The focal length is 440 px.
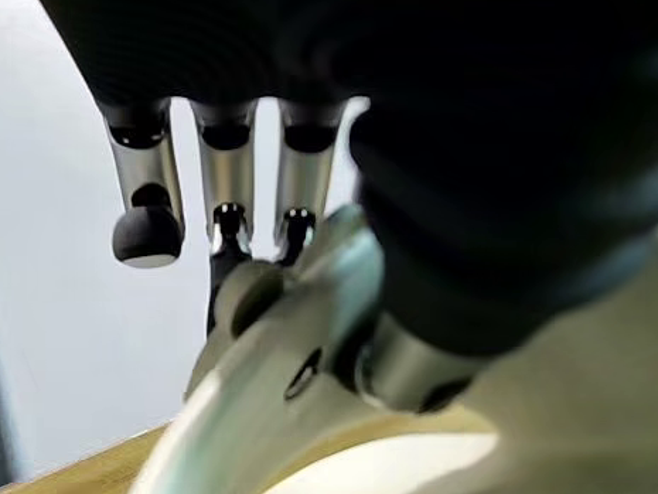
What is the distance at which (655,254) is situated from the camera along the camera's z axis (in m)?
0.118

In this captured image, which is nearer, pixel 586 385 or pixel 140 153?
pixel 140 153

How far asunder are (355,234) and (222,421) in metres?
0.044

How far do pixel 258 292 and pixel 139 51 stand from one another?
0.047 metres

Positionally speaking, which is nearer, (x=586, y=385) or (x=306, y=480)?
(x=586, y=385)

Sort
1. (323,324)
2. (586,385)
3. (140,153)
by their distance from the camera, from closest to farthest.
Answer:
(323,324) < (140,153) < (586,385)

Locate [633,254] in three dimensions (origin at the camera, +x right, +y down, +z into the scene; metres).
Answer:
(0.044, 0.001, 0.068)

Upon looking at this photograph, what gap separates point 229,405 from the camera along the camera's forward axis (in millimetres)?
80

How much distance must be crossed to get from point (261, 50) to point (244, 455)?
81 mm

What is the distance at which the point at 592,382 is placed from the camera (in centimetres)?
13.9

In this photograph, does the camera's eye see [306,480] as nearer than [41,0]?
No

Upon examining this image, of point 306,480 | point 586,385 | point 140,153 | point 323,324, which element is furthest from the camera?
point 306,480

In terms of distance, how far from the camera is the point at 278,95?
9.8cm

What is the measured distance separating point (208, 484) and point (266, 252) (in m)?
0.206

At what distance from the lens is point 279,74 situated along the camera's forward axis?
0.286 ft

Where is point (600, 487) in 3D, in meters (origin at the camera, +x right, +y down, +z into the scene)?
(0.091, 0.081, 0.147)

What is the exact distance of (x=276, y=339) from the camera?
0.083 m

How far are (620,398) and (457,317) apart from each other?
0.103m

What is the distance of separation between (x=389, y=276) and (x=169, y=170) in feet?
0.263

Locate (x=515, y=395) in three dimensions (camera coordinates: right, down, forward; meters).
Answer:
(0.063, 0.051, 0.151)

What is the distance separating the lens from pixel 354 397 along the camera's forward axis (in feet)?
0.394

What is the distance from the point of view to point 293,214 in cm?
14.1

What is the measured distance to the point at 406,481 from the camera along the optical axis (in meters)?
0.158
